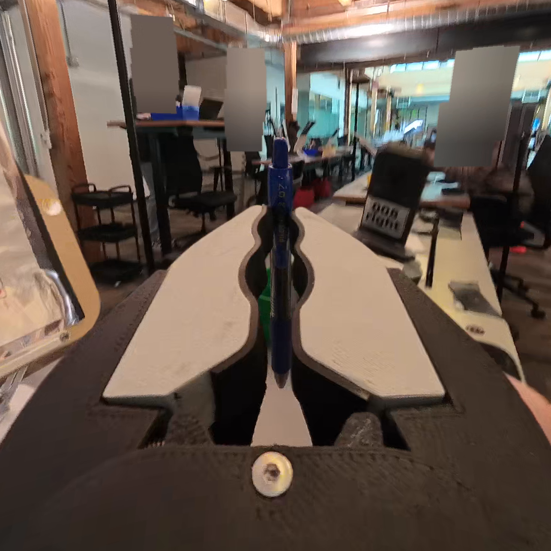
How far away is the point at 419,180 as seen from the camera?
0.27 metres

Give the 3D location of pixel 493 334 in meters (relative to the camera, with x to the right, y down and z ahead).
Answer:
(0.437, 0.112, 0.698)

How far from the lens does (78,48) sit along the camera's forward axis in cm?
443.8

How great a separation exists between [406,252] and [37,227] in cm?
46.5

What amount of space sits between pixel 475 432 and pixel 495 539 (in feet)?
0.06

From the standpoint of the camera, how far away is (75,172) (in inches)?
109.51

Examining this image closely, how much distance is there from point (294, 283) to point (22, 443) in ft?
0.24

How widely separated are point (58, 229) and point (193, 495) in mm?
534

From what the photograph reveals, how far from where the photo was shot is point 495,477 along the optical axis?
0.06m

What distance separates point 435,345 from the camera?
0.08 metres

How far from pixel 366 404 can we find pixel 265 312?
0.58 metres

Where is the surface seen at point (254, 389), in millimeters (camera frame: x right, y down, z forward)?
(-5, 25, 82)

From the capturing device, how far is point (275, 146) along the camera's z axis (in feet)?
0.42

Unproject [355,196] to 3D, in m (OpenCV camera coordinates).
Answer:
(0.483, -0.485, 2.003)

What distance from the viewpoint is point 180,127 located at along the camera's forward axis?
238.2 cm

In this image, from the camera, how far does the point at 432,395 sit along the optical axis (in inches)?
2.64

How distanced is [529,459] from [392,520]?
0.089ft

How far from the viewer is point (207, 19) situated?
4.48 metres
